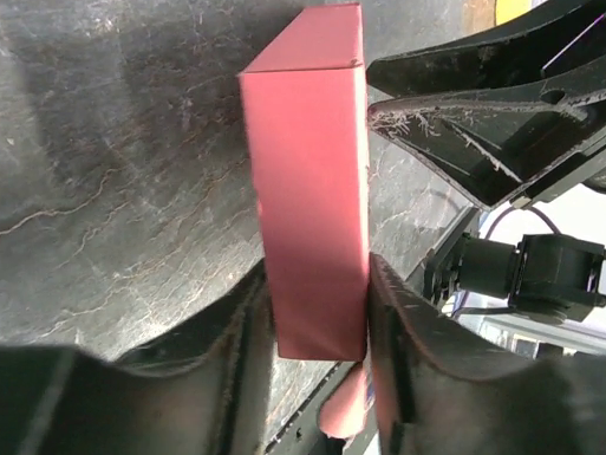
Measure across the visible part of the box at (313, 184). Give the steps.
Physical size: about 2.5 cm
Edge pixels: (255, 188), (367, 181)
Size in the image = sqrt((367 - 255)^2 + (188 - 181)^2) = 112 px
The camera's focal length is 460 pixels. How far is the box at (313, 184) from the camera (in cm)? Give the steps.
Distance from the camera = focal length * physical size / size in the image = 460 * 2.5 / 112 = 10.3 cm
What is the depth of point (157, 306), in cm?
15.9
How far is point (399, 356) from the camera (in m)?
0.083
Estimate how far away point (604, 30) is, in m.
0.211
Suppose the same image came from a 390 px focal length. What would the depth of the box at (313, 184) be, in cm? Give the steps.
Distance from the camera = focal length * physical size / size in the image = 390 * 2.5 / 112 = 8.7 cm
